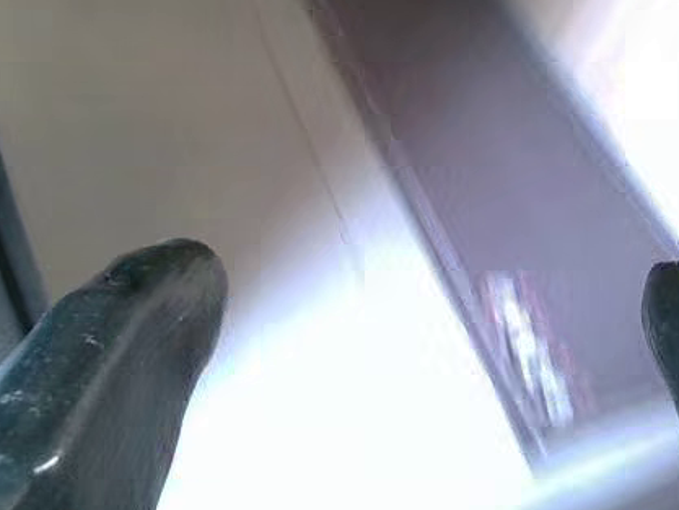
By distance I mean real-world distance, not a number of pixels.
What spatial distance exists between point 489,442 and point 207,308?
0.71 meters

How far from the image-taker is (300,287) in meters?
0.81

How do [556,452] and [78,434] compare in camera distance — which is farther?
[556,452]

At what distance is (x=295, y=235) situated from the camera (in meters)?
0.83

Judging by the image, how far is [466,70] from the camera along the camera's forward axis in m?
1.00

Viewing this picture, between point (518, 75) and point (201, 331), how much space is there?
102.0 cm

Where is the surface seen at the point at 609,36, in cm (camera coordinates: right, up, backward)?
(37.3, 30.1, -88.3)

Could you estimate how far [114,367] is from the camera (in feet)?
0.22

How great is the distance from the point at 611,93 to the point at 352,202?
1.310 ft

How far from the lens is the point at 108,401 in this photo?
0.07 metres

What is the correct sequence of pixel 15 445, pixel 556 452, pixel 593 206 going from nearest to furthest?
pixel 15 445 < pixel 556 452 < pixel 593 206

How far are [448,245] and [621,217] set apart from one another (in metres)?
0.27

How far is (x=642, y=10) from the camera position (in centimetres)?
83.0

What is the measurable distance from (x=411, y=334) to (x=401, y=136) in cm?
27.9

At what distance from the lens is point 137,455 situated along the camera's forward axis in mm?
72

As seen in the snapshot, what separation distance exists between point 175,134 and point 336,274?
280 mm

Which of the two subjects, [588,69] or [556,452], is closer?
[556,452]

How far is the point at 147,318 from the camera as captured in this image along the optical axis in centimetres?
7.4

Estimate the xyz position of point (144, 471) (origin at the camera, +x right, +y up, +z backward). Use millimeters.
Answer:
(-22, -24, -74)

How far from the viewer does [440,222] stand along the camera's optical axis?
831mm

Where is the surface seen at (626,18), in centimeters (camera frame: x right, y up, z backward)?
(38.3, 31.6, -85.3)

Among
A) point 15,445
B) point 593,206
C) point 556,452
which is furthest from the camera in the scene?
point 593,206

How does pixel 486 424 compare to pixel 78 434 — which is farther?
pixel 486 424
